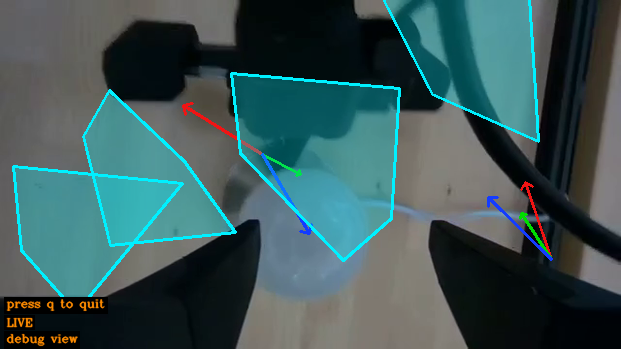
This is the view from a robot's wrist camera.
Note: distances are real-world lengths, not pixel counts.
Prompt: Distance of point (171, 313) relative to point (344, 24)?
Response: 112 millimeters

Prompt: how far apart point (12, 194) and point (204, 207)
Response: 138 millimeters

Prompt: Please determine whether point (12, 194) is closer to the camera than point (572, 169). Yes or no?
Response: Yes

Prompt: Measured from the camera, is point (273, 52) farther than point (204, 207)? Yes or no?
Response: No

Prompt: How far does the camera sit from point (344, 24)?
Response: 120 millimeters

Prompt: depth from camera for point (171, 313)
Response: 54 millimeters

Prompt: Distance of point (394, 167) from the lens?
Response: 283 millimeters

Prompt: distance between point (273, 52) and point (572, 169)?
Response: 337 millimeters

